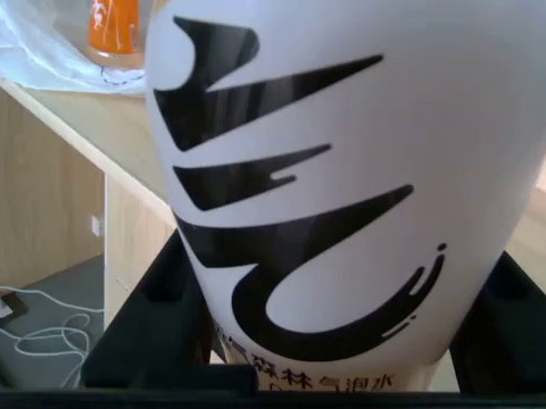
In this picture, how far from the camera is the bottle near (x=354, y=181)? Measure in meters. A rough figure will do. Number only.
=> 0.05
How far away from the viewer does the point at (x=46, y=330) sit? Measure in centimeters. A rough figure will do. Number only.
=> 120
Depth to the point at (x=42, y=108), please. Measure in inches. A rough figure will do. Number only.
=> 16
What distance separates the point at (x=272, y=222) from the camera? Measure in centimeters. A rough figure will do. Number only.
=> 6
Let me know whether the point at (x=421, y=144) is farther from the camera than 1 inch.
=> yes
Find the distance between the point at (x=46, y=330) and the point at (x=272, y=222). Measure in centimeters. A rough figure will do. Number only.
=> 140
